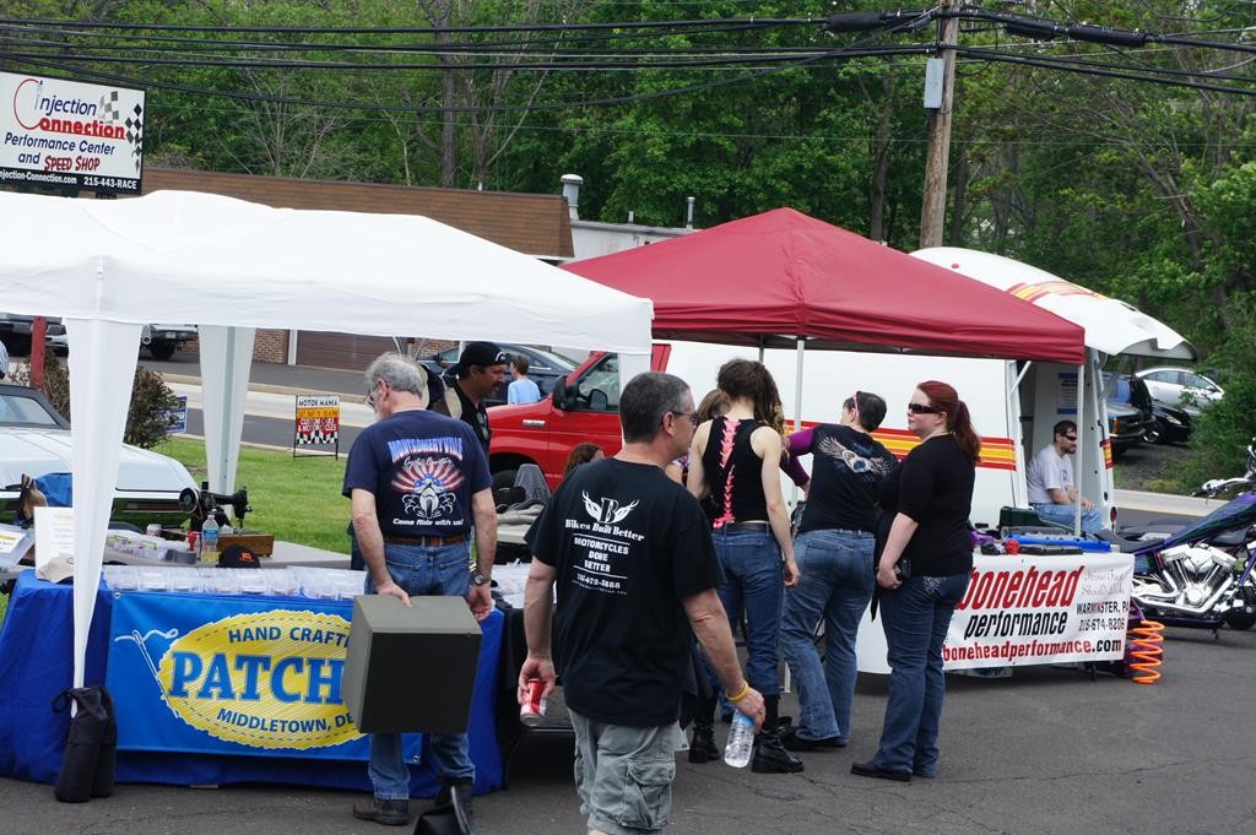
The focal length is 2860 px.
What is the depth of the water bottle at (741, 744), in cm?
755.0
